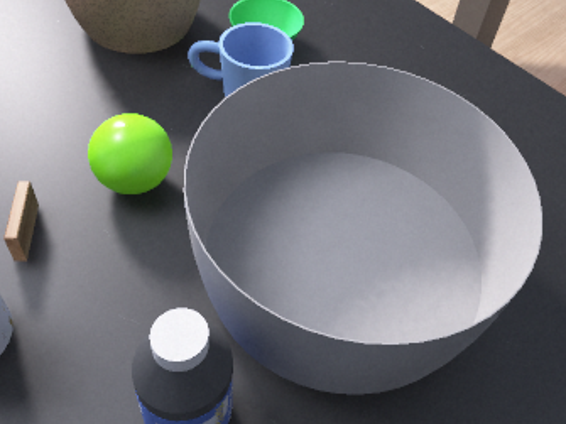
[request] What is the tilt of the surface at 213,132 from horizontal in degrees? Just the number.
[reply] 88
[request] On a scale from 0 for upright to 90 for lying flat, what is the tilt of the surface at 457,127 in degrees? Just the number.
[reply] 3
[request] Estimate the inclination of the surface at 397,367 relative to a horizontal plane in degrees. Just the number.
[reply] 85
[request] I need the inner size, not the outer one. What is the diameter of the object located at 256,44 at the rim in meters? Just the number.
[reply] 0.063
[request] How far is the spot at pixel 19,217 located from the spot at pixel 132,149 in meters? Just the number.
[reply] 0.096
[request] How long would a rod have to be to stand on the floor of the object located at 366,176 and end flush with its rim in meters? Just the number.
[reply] 0.098
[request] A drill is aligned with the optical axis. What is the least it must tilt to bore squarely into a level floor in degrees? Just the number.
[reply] 37
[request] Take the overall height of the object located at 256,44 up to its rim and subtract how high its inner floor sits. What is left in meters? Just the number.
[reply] 0.057
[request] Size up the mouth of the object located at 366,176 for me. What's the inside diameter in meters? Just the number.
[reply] 0.248
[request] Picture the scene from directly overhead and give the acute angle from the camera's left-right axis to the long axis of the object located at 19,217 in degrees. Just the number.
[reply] 85
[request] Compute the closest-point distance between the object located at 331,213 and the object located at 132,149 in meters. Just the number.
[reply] 0.041
